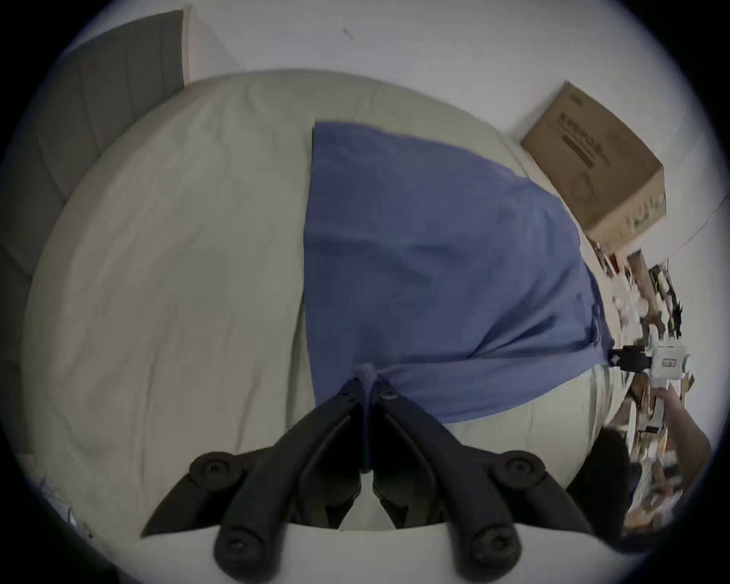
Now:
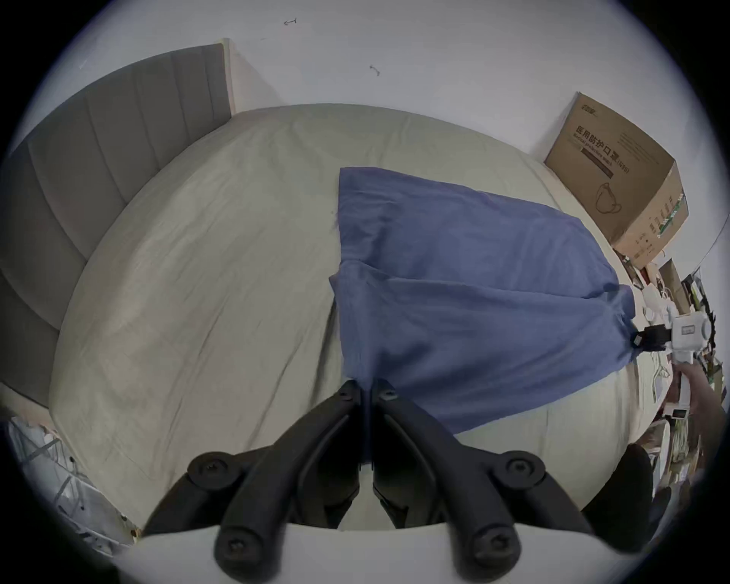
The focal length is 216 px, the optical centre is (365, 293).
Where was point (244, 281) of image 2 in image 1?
[181, 301]
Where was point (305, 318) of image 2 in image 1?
[258, 349]
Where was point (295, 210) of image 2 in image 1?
[241, 196]
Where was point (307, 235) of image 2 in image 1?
[254, 230]
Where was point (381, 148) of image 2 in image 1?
[349, 115]
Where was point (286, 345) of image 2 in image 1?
[241, 386]
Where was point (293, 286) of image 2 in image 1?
[240, 306]
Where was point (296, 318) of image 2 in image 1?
[248, 350]
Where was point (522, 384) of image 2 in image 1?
[506, 395]
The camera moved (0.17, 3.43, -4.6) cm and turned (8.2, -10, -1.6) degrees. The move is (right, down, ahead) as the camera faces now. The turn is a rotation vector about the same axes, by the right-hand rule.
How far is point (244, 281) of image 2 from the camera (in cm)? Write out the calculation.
Match in image 1: (181, 301)
Lens distortion: too large to triangulate
Depth ≈ 19.5 cm
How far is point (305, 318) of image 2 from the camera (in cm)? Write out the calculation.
Match in image 1: (258, 349)
Lens distortion: too large to triangulate
Depth ≈ 18.4 cm
